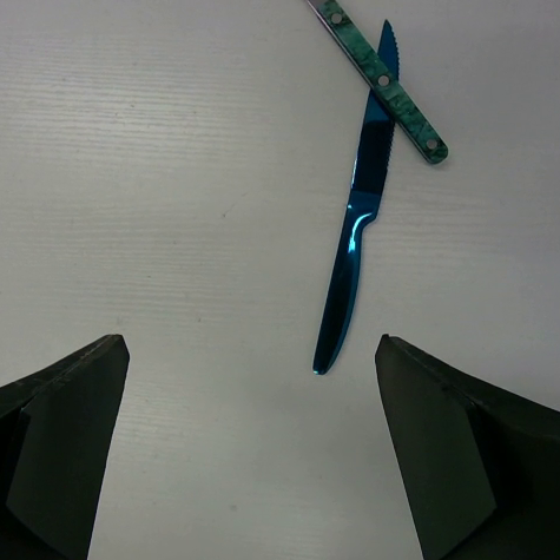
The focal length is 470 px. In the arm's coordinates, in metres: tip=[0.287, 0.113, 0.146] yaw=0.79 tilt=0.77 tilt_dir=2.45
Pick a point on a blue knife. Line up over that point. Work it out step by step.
Blue knife: at (371, 164)
Spot straight below the gripper: (274, 293)
Error right in the picture ≈ 0.059 m
Error up in the picture ≈ 0.078 m
Picture right, in the arm's axes = (cos(yaw), sin(yaw)) = (cos(0.79), sin(0.79)) = (0.704, 0.710)
Picture up, in the arm's axes = (-sin(yaw), cos(yaw)) = (-0.710, 0.704)
Move = error right * picture right + error up * picture up = 0.059 * (0.704, 0.710) + 0.078 * (-0.710, 0.704) = (-0.014, 0.097) m
New position = tip + move = (0.287, 0.113) + (-0.014, 0.097) = (0.273, 0.210) m
Length of the move = sqrt((-0.014)^2 + 0.097^2) = 0.098 m
Lined up already (within 0.02 m)? 0.098 >= 0.02, so no
